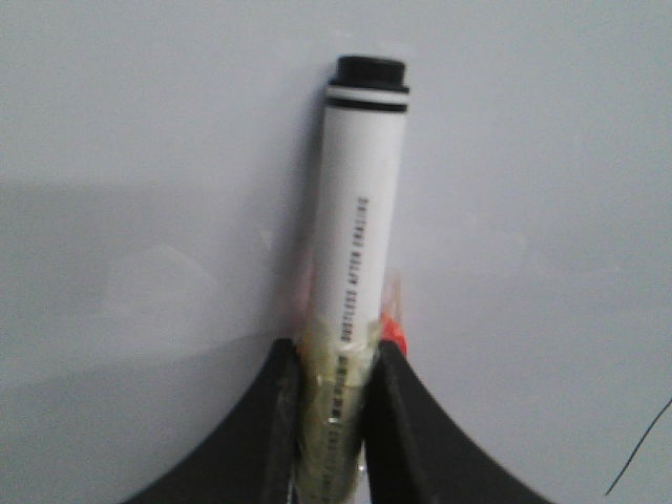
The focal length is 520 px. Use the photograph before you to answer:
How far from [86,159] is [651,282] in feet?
0.52

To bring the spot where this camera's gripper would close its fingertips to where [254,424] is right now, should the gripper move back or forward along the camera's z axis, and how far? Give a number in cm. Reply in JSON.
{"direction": "back", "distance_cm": 3.8}

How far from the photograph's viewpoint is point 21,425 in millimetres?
125

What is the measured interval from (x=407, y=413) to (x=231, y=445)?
28mm

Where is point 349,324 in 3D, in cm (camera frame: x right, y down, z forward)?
(0.2, 1.8, 9.7)

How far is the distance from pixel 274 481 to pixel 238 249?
59mm

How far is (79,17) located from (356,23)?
0.05m

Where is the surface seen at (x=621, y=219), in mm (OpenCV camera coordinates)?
(78, -3, 142)

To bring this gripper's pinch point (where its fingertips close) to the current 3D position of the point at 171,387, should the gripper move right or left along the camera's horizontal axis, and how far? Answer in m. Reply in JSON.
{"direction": "left", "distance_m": 0.041}

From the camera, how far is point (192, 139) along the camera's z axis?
0.329ft

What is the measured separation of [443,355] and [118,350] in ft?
0.29

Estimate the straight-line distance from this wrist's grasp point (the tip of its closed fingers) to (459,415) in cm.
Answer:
7.1

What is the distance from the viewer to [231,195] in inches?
4.28

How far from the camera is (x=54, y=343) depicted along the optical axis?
116mm

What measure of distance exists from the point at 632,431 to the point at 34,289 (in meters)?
0.21

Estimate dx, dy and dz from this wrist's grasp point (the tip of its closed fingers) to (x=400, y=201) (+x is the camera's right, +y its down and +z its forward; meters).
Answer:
(0.015, -0.040, 0.004)

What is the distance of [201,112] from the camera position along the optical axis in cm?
9.8

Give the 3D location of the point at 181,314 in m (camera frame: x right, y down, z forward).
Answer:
(-0.036, 0.019, 0.120)

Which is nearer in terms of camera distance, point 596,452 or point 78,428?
point 78,428

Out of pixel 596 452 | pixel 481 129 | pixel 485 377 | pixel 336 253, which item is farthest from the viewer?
pixel 596 452

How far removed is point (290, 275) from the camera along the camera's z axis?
123 millimetres

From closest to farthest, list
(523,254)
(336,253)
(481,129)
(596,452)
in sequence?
(336,253) → (481,129) → (523,254) → (596,452)

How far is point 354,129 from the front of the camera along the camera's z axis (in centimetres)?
9.1

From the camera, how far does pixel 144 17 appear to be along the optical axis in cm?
8.8

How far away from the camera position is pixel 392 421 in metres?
0.08

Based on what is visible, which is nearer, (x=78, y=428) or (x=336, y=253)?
(x=336, y=253)

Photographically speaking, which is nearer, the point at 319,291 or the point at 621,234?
the point at 319,291
